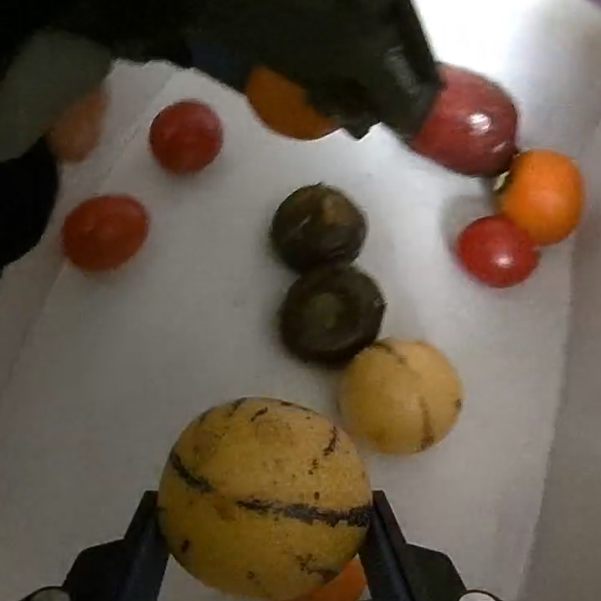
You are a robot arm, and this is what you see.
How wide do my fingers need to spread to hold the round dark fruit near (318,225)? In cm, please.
I'd estimate 3.7 cm.
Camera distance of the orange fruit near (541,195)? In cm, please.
Its depth is about 18.1 cm.
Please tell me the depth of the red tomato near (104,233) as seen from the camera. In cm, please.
20.0 cm.
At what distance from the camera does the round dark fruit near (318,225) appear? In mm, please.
About 188 mm.
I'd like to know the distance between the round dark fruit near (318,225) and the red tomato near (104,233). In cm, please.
~8.7 cm
